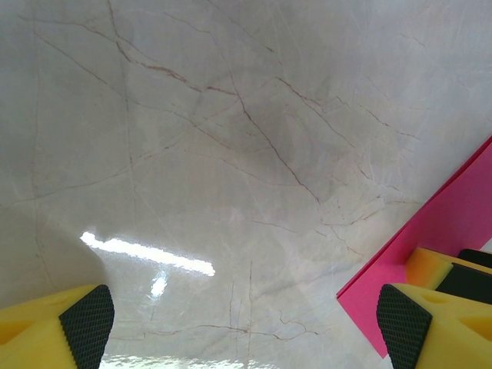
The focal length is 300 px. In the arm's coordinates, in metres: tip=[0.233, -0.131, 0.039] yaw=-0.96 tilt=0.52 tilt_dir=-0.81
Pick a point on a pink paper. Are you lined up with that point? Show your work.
Pink paper: pixel (451, 223)
Where the gripper would land: (211, 259)
Gap right in the image ≈ 0.164 m
Gap up in the image ≈ -0.028 m (measured in the arm's xy plane; from this camera angle, the point appears above the landing spot)
Image right, in the arm's axes = (cos(yaw), sin(yaw)) = (cos(-0.96), sin(-0.96)) = (0.574, -0.819)
Image up, in the arm's axes = (-sin(yaw), cos(yaw)) = (0.819, 0.574)
Move = gap right × image right + gap up × image up = 0.164 × (0.574, -0.819) + (-0.028) × (0.819, 0.574) = (0.071, -0.150) m
New position = tip + move = (0.233, -0.131) + (0.071, -0.150) = (0.304, -0.281) m
Length of the move = √(0.071² + (-0.150)²) = 0.166 m
Lined up (within 0.02 m)? 0.166 ≥ 0.02, so no
